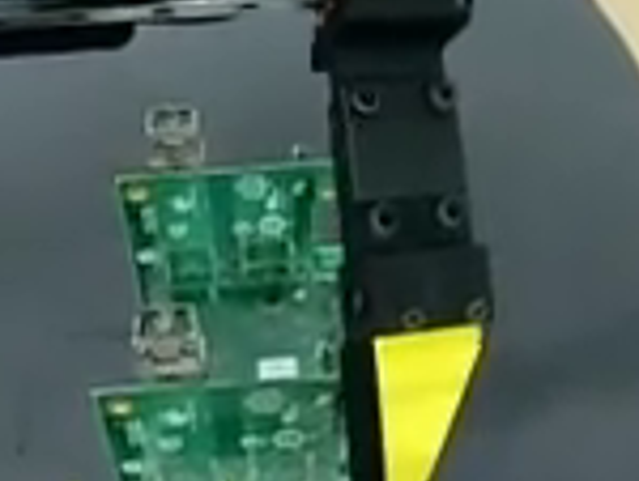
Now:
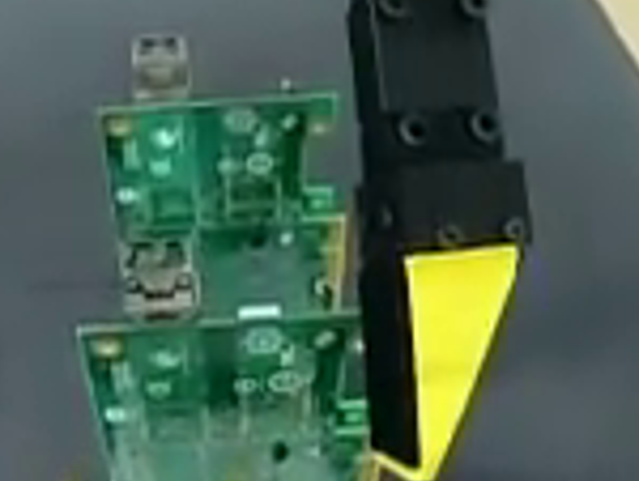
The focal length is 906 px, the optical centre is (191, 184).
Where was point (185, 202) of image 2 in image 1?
[202, 262]
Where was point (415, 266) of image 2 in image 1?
[383, 348]
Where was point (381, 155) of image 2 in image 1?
[355, 242]
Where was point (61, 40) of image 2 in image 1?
[94, 87]
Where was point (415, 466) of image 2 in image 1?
out of view
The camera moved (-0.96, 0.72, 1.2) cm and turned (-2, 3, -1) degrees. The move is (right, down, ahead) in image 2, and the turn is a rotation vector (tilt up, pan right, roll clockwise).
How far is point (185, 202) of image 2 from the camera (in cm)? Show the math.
Same point in image 1: (202, 262)
Lens distortion: small
Corrected for the turn = (202, 262) rotated by (2, -3, 1) degrees = (153, 230)
Parallax in x = 153 − 185 = -32 px
Pixels from centre = 153 − 191 = -38 px
Depth = (focal length × move right − pixels from centre × move ahead) ÷ parallax = (906 × (-0.96) − (-38) × 1.2) ÷ (-32) = (-869.76 − (-45.6)) ÷ (-32) = -824.16 ÷ (-32) = 25.8 cm
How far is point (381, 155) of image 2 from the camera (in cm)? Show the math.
Same point in image 1: (355, 242)
Lens distortion: small
Corrected for the turn = (355, 242) rotated by (2, -3, 1) degrees = (305, 212)
Parallax in x = 305 − 381 = -76 px
Pixels from centre = 305 − 191 = 114 px
Depth = (focal length × move right − pixels from centre × move ahead) ÷ parallax = (906 × (-0.96) − 114 × 1.2) ÷ (-76) = (-869.76 − 136.8) ÷ (-76) = -1006.56 ÷ (-76) = 13.2 cm
